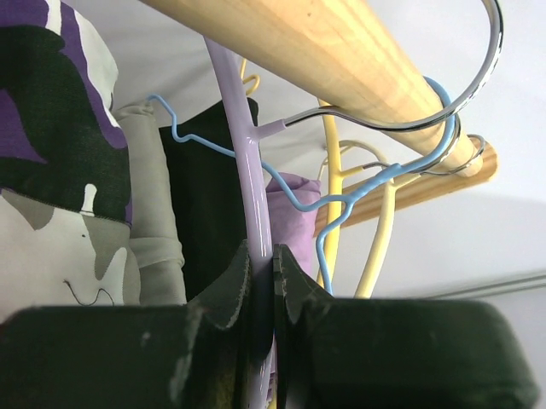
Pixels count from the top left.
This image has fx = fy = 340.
Q: Is the surface at (69,239) farther from the camera than the surface at (200,141), or is it the other way around? Answer in a sentence.
A: The surface at (200,141), it's more distant.
Q: How far is the wooden rail located at (341,51) from the surface at (247,144)? Tell me briefly.
A: Roughly 4.6cm in a straight line.
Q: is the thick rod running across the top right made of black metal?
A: no, it's a light-coloured wooden rod.
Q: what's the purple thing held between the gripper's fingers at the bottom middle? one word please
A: hanger
Q: depth from camera for the wooden rail located at (341,51)
Answer in a sentence.
A: It's about 8.1cm away.
Q: Straight-line distance, the surface at (43,245) to the surface at (69,239)? Tell me briefly.
A: Estimated: 1.1cm.
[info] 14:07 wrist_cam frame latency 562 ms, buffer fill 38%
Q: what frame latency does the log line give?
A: the log gives a frame latency of 562 ms.
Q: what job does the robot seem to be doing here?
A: handling hangers on a clothes rack
